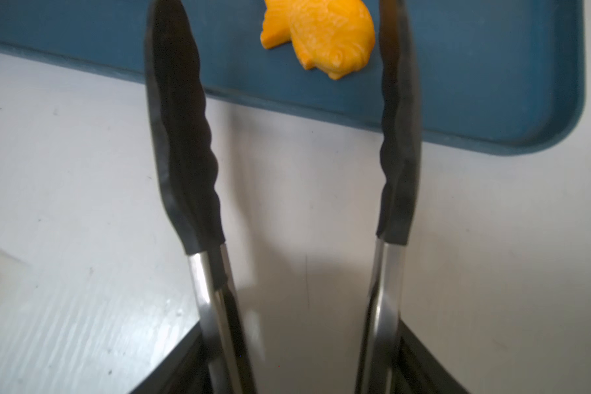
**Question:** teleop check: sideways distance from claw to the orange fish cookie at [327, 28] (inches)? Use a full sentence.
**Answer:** To be in line with the orange fish cookie at [327, 28], the fingertips should slide 0.6 in to the right.

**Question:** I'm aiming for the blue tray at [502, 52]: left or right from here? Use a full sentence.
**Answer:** The side of the gripper that the blue tray at [502, 52] is on is the right.

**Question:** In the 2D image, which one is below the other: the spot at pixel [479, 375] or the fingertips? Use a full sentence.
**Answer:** The spot at pixel [479, 375] appears below the fingertips in the 2D image.

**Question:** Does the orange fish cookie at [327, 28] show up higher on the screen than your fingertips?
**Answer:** Yes.

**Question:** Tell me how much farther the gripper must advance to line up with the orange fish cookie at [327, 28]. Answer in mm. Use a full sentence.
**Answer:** Looking down the gripper's axis, the fingertips are behind the orange fish cookie at [327, 28] by 68 mm.

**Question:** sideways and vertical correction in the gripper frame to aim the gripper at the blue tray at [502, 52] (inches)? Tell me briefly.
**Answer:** Move 4.6 in to the right and 3.9 in up.

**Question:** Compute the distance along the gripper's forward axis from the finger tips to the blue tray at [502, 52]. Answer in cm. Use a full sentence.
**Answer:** The forward distance from the fingertips along the tool axis to the blue tray at [502, 52] is 8.4 cm.

